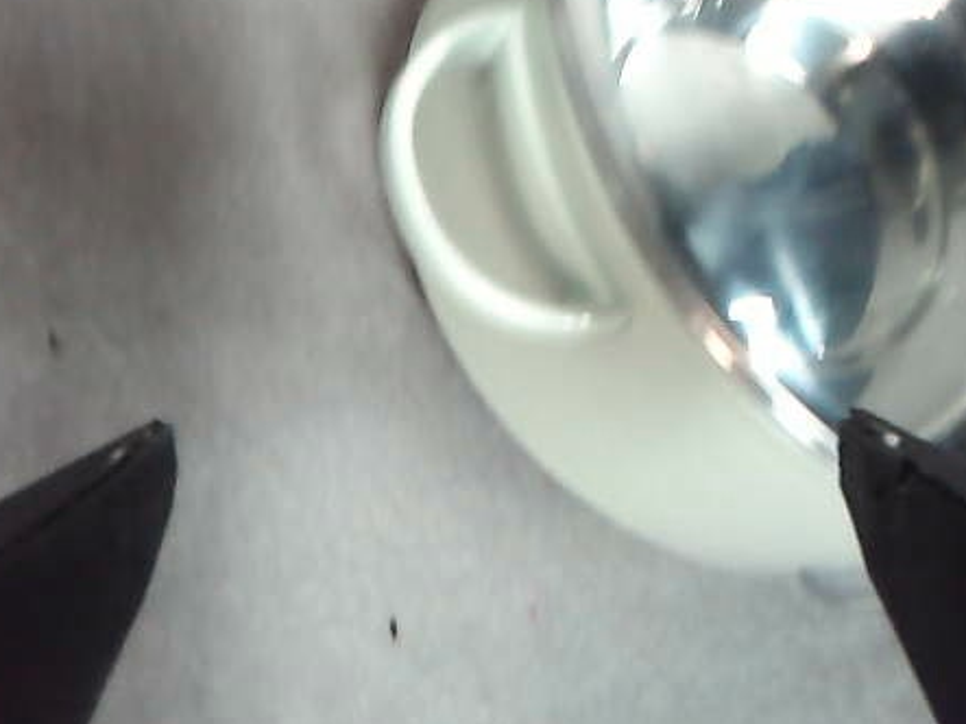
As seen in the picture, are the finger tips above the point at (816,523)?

yes

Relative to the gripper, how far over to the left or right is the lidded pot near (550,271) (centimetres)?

right: 0.9

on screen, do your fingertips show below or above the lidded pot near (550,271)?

below

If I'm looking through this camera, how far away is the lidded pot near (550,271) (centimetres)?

20.5

